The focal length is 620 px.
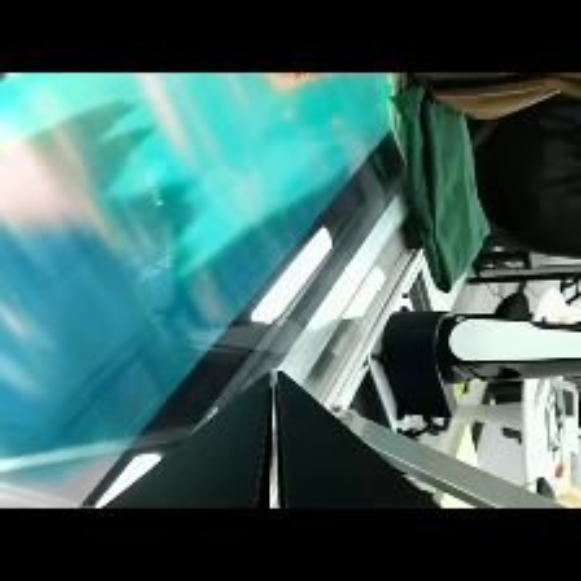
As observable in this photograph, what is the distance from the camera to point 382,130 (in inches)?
33.61

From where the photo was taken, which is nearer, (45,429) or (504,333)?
(45,429)

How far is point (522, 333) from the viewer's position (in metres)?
0.698

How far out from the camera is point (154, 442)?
1.650ft

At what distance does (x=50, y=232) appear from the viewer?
1.374 ft

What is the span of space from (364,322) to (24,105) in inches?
20.11

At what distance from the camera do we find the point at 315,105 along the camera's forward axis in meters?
0.706

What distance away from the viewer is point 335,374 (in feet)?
2.421

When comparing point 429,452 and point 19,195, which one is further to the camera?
point 429,452

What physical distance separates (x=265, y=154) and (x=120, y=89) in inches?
7.68

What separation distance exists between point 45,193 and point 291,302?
0.320m

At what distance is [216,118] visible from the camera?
0.562 m

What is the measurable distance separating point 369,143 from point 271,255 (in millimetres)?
274

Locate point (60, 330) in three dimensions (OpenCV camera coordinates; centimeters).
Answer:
(-14.4, 2.1, 42.7)

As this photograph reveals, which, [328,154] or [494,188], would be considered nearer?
[328,154]

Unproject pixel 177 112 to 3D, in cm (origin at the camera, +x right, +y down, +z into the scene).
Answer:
(-7.8, -15.7, 51.9)

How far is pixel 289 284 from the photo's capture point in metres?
0.668

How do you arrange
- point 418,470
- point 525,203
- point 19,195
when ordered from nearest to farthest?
1. point 19,195
2. point 418,470
3. point 525,203

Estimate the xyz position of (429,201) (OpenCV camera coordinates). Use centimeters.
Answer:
(23.5, -14.8, 92.5)

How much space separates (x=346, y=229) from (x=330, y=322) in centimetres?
12.7

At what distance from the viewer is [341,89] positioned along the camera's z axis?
75.3cm

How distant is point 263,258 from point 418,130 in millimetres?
362

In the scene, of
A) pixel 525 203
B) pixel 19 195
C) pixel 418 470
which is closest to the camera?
pixel 19 195
